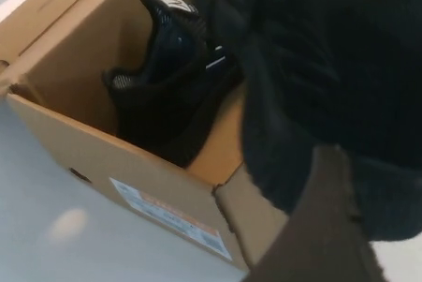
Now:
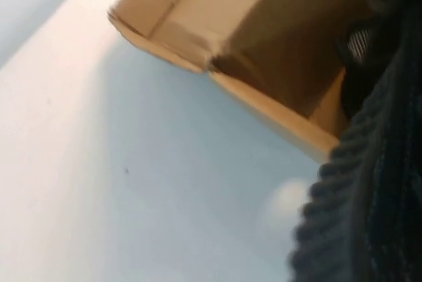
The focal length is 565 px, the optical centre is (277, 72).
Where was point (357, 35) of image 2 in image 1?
[121, 77]
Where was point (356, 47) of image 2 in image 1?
[120, 83]
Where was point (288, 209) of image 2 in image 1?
[66, 228]
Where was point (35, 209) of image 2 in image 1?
out of view
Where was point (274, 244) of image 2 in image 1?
[50, 255]
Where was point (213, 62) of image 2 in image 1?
[12, 88]
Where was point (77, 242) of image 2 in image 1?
out of view
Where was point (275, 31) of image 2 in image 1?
[64, 77]
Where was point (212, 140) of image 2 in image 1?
[7, 185]
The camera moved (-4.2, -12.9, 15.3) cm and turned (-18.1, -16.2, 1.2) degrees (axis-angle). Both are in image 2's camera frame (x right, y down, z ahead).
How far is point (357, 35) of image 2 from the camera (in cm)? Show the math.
Match in image 1: (121, 77)
Lens distortion: small
Without the rotation = (121, 77) rotated by (18.1, 16.2, -1.2) degrees = (281, -103)
Disparity in y = -103 − 35 = -138 px
Pixels from centre = -103 − 72 = -175 px
Depth = (focal length × move down − pixels from centre × move ahead) / disparity = (565 × (-12.9) − (-175) × 15.3) / (-138) = (-7288.5 − (-2677.5)) / (-138) = -4611 / (-138) = 33.4 cm
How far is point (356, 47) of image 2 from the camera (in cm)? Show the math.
Match in image 1: (120, 83)
Lens distortion: small
Without the rotation = (120, 83) rotated by (18.1, 16.2, -1.2) degrees = (280, -97)
Disparity in y = -97 − 47 = -144 px
Pixels from centre = -97 − 72 = -169 px
Depth = (focal length × move down − pixels from centre × move ahead) / disparity = (565 × (-12.9) − (-169) × 15.3) / (-144) = (-7288.5 − (-2585.7)) / (-144) = -4702.8 / (-144) = 32.7 cm
